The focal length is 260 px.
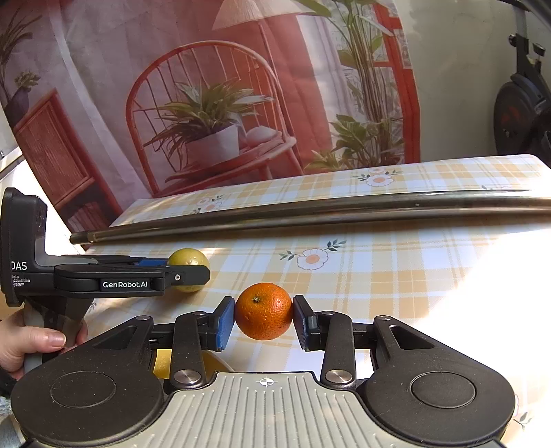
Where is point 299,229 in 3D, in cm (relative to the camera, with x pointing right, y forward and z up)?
(4.1, 29.6, 1.3)

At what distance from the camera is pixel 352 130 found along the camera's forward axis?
70.9cm

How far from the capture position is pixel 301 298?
0.133m

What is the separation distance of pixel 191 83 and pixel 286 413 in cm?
67.0

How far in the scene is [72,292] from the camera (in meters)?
0.132

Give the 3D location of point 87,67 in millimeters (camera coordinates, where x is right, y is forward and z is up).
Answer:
(-442, 418, 435)

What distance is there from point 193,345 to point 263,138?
0.664 metres

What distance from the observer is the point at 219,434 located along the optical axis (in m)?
0.039

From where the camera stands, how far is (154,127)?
0.568 metres

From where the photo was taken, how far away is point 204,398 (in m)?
0.050

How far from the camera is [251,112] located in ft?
2.017

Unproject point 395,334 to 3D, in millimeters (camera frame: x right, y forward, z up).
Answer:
(46, 78, -33)

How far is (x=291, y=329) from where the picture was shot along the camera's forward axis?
199mm

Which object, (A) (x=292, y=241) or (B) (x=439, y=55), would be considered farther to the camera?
(B) (x=439, y=55)

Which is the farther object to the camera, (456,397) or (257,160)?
(257,160)

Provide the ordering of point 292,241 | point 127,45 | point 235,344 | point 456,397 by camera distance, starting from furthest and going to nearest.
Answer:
point 127,45 > point 292,241 > point 235,344 > point 456,397

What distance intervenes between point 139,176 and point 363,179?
0.569 metres

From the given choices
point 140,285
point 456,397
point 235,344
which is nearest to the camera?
point 456,397

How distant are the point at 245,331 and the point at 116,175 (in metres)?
0.652

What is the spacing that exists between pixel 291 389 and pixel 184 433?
0.026 m

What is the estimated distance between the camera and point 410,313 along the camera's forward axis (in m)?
0.169

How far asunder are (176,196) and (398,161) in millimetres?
740

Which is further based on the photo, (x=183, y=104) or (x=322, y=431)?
(x=183, y=104)
